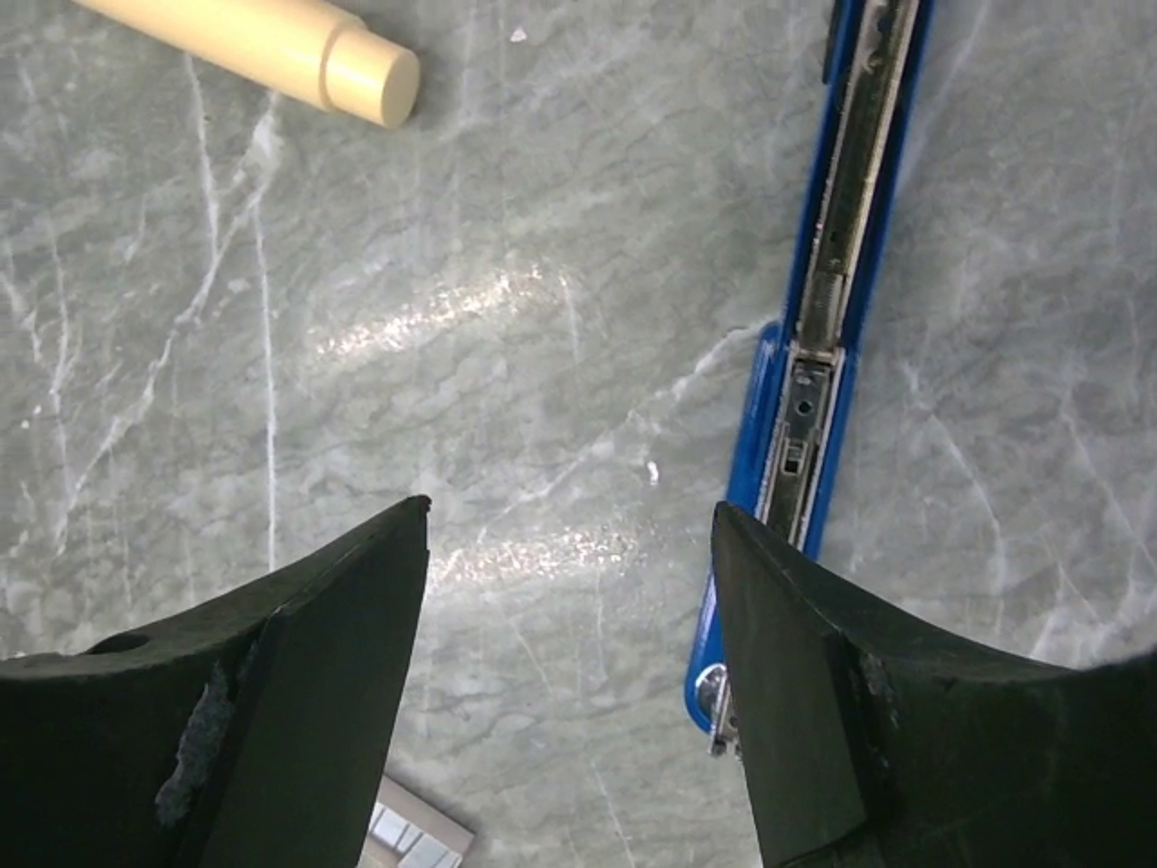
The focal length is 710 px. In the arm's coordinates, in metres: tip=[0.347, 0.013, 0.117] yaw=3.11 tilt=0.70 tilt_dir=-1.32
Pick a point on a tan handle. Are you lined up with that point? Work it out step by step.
Tan handle: pixel (308, 49)
Going straight down, the gripper lands at: (650, 421)
Offset right in the image ≈ -0.103 m
Offset up in the image ≈ 0.119 m
Image right, in the arm's axes = (cos(yaw), sin(yaw)) = (cos(3.11), sin(3.11)) = (-1.000, 0.032)
Image up, in the arm's axes = (-sin(yaw), cos(yaw)) = (-0.032, -1.000)
Move = offset right × image right + offset up × image up = -0.103 × (-1.000, 0.032) + 0.119 × (-0.032, -1.000) = (0.099, -0.122) m
Goal = tip + move = (0.347, 0.013) + (0.099, -0.122) = (0.446, -0.109) m
Length of the move = √(0.099² + (-0.122)²) = 0.157 m
Lined up (within 0.02 m)? 0.157 ≥ 0.02, so no
